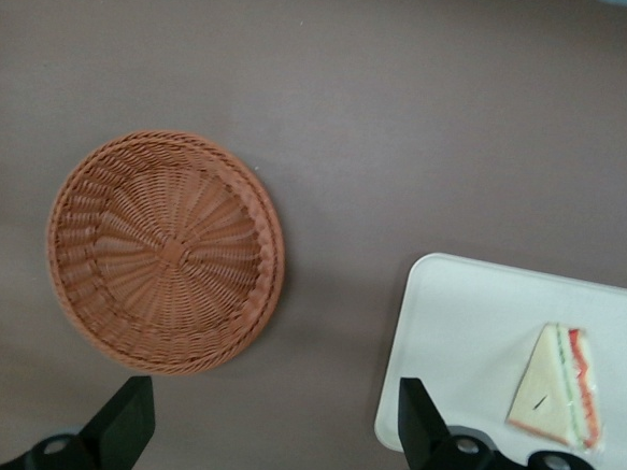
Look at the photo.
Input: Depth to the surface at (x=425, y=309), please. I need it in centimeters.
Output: Approx. 52.8 cm.
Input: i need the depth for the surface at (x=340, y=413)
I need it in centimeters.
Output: Approx. 54.9 cm.
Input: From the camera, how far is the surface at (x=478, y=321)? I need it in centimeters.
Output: Approx. 52.5 cm.
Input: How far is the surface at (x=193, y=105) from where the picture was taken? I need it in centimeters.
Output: Approx. 52.7 cm.
